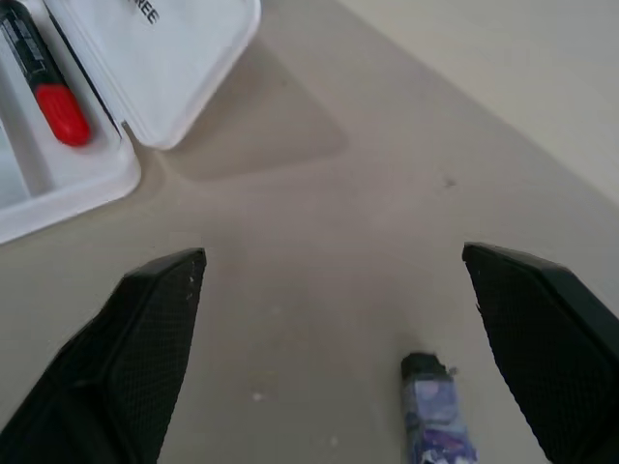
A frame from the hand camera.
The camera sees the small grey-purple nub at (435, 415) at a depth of 5.0 in.
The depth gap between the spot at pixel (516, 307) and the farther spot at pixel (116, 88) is 5.1 in.
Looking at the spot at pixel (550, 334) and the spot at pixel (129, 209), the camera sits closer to the spot at pixel (550, 334).
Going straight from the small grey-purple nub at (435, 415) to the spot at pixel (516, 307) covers 2.7 in.
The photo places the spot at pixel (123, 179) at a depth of 7.3 in.
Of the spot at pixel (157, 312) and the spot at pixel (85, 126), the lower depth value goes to the spot at pixel (157, 312).
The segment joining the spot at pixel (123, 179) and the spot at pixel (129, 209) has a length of 0.6 in.
